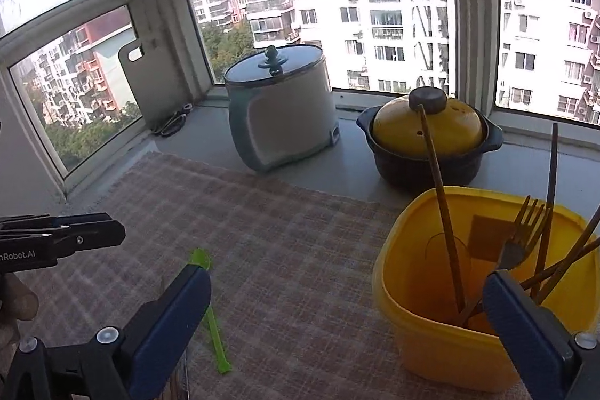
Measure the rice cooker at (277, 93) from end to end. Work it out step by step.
Real size ≈ 18.6 cm
Edges: (268, 47), (291, 161)
Size in the image = √((291 - 268)² + (161 - 47)²) = 116 px
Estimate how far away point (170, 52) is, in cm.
72.0
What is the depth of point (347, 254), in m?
0.371
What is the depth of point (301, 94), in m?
0.471
